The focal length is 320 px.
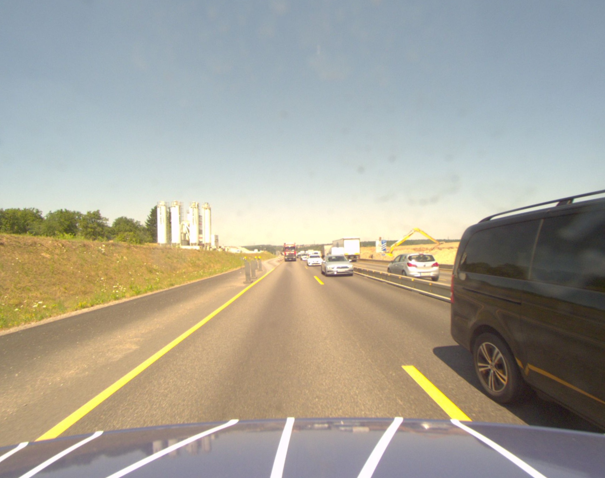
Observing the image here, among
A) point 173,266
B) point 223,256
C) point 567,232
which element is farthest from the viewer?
point 223,256

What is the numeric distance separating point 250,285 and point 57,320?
9102 mm

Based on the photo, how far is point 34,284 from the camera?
13.1 meters

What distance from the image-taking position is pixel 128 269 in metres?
21.5

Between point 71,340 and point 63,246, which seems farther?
point 63,246

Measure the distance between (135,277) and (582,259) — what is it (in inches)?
899

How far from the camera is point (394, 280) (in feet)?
47.4

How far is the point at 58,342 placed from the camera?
6.37 meters

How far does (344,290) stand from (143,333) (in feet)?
28.4

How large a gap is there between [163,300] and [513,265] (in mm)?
12416

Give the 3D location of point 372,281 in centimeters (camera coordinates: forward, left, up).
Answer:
(1644, -354, -218)

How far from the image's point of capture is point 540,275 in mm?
3116

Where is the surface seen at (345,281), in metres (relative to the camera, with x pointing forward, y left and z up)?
(18.25, -2.40, -2.44)

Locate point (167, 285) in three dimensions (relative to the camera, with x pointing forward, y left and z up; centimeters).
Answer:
(1911, 836, -290)

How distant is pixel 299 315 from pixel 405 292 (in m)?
5.92

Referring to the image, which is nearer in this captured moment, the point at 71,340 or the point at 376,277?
the point at 71,340

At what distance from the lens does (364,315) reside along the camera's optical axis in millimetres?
8346

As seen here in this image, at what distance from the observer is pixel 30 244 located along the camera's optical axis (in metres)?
16.0

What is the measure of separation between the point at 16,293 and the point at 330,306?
1220 centimetres

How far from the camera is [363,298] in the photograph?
37.6 feet

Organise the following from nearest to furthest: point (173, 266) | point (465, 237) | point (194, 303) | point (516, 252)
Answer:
point (516, 252) → point (465, 237) → point (194, 303) → point (173, 266)

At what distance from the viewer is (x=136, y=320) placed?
855cm

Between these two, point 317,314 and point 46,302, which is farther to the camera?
point 46,302
